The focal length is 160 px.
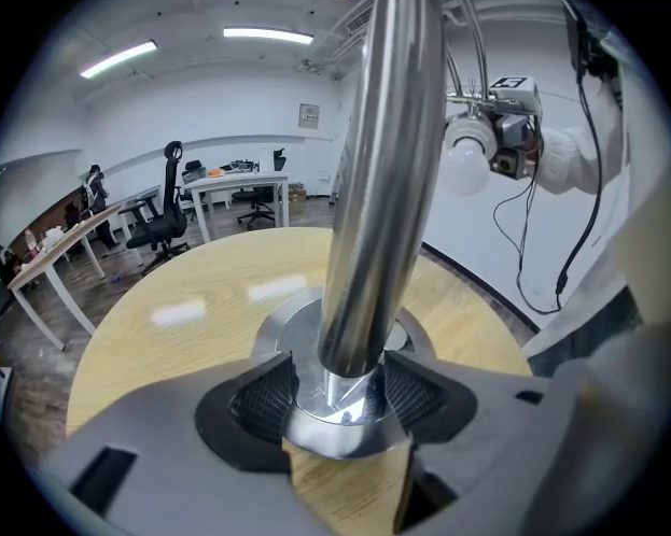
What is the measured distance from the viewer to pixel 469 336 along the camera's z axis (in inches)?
6.63

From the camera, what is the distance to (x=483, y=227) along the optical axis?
152.5 cm

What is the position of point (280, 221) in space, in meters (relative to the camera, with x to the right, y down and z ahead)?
(-0.894, -0.766, 2.528)

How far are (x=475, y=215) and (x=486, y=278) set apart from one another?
0.786 m

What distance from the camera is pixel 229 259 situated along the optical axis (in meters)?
0.270

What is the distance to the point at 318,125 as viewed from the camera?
3.142m

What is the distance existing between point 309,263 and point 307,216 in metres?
2.692

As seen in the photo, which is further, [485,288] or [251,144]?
[251,144]

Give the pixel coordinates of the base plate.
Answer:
[281,323]

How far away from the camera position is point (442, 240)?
2.048 m

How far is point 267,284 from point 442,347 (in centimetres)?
24.4

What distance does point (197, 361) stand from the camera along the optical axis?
0.407ft

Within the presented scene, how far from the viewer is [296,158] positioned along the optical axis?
3431 mm

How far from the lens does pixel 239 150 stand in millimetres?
2800

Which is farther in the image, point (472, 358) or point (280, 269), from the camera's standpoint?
point (280, 269)

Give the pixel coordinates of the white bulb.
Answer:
[464, 158]

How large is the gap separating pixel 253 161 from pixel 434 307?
4.254 meters

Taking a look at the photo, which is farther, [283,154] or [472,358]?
[283,154]

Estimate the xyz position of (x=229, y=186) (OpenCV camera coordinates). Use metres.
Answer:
(-0.872, -0.676, 1.134)
